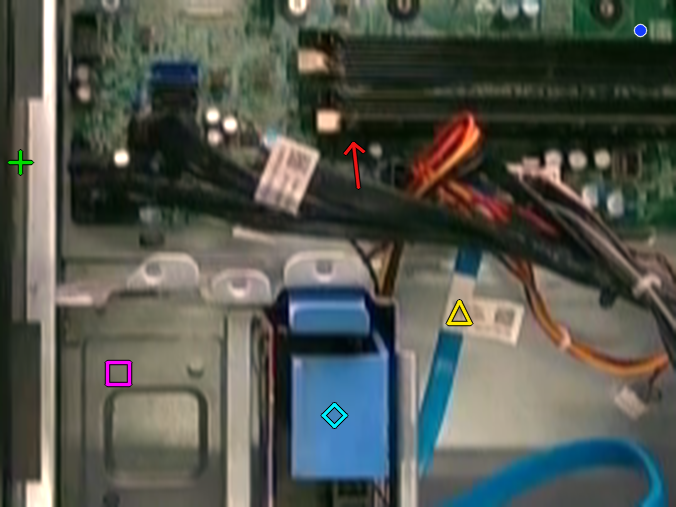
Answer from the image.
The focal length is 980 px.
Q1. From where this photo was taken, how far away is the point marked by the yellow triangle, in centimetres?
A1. About 31.6 centimetres.

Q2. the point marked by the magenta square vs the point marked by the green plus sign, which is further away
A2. The point marked by the magenta square.

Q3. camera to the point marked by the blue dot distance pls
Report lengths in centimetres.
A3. About 36.5 centimetres.

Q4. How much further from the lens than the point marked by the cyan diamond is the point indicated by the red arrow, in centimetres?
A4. About 13.8 centimetres.

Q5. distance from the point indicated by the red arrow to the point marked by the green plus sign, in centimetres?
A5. About 17.4 centimetres.

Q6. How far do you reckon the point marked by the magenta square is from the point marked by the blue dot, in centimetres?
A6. About 23.0 centimetres.

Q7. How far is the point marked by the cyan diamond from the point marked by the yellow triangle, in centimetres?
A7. About 11.4 centimetres.

